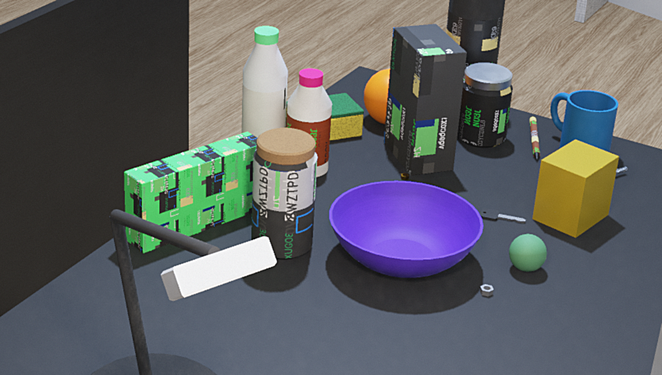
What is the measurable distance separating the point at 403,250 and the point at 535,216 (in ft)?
0.620

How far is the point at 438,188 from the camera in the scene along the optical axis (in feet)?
5.042

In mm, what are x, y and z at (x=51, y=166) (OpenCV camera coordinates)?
(-408, -31, 1898)

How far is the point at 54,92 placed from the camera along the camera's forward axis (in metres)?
1.854

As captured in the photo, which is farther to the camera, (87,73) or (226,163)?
(87,73)

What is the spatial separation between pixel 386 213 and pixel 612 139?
0.423 meters

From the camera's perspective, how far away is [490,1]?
1741mm

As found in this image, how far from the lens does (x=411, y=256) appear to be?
4.902 ft

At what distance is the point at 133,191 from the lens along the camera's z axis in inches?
57.14

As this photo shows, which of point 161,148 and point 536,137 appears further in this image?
point 161,148

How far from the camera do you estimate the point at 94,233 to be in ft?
6.718

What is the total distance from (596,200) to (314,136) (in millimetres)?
355

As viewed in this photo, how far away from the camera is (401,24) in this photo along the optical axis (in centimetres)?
408.5

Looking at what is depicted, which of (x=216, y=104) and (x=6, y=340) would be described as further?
(x=216, y=104)

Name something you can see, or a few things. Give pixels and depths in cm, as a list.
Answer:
- bottle (264, 85): 161.6 cm
- key (496, 216): 158.7 cm

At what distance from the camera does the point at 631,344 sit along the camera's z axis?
1.373 m

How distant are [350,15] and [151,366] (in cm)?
296.4

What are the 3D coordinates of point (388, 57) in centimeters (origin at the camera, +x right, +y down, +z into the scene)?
(17.0, -38.6, 385.2)
